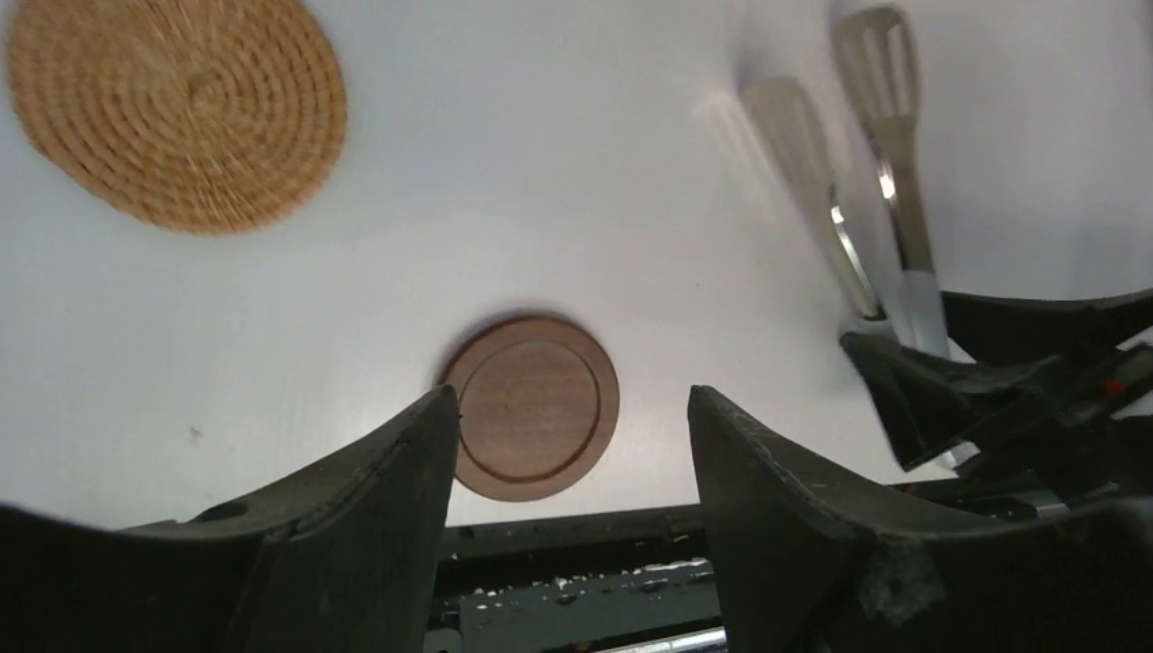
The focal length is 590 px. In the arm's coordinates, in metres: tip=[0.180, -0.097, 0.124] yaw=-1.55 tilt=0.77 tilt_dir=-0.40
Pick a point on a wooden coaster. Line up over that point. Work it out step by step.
Wooden coaster: at (530, 374)
Going straight down, the gripper lands at: (475, 319)
Error right in the image ~ 0.024 m
Error up in the image ~ -0.028 m
Image right, in the arm's axes = (cos(yaw), sin(yaw)) = (cos(-1.55), sin(-1.55)) = (0.021, -1.000)
Image up, in the arm's axes = (-sin(yaw), cos(yaw)) = (1.000, 0.021)
Move = error right * image right + error up * image up = 0.024 * (0.021, -1.000) + (-0.028) * (1.000, 0.021) = (-0.027, -0.025) m
Goal = tip + move = (0.180, -0.097) + (-0.027, -0.025) = (0.153, -0.122) m
Length of the move = sqrt((-0.027)**2 + (-0.025)**2) = 0.037 m
Lined up to begin with (within 0.02 m)? 0.037 >= 0.02, so no
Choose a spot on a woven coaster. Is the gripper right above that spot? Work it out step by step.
Woven coaster: at (178, 94)
Going straight down, the gripper lands at: (475, 319)
Error right in the image ~ -0.102 m
Error up in the image ~ 0.087 m
Image right, in the arm's axes = (cos(yaw), sin(yaw)) = (cos(-1.55), sin(-1.55)) = (0.021, -1.000)
Image up, in the arm's axes = (-sin(yaw), cos(yaw)) = (1.000, 0.021)
Move = error right * image right + error up * image up = -0.102 * (0.021, -1.000) + 0.087 * (1.000, 0.021) = (0.085, 0.104) m
Goal = tip + move = (0.180, -0.097) + (0.085, 0.104) = (0.265, 0.007) m
Length of the move = sqrt(0.085**2 + 0.104**2) = 0.134 m
Lined up (within 0.02 m)? 0.134 >= 0.02, so no
